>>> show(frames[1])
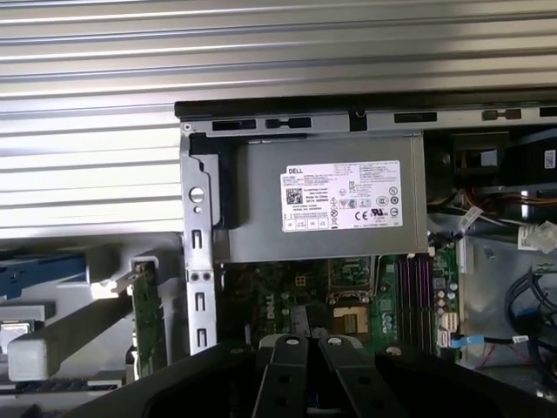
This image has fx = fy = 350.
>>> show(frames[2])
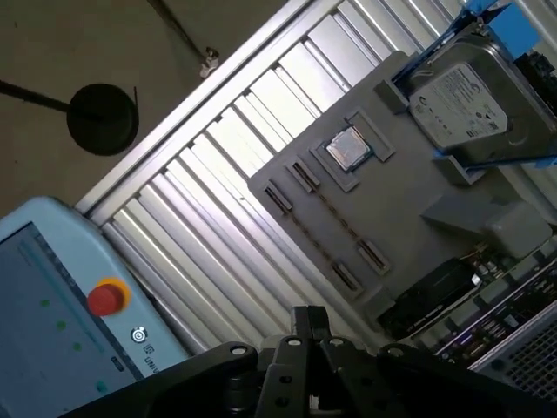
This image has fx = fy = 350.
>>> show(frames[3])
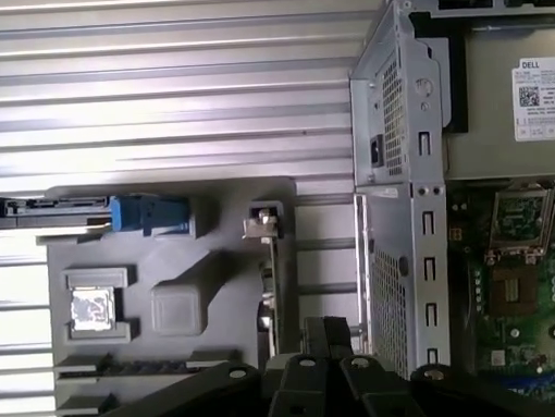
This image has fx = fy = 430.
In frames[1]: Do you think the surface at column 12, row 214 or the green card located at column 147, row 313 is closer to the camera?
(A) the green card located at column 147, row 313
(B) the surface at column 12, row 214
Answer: A
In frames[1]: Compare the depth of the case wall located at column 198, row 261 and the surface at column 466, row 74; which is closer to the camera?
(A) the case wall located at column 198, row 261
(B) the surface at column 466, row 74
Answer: A
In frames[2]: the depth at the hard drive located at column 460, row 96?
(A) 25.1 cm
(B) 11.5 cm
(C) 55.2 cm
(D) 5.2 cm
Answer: A
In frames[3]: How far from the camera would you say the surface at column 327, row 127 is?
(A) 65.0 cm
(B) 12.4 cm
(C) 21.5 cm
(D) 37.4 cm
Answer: D
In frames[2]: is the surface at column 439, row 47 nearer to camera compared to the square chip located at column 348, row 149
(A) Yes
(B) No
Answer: A
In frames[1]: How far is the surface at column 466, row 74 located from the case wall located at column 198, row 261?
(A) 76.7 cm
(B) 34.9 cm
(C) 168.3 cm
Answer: B
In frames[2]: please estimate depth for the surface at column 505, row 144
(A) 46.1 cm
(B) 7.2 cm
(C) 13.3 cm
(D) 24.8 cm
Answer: D
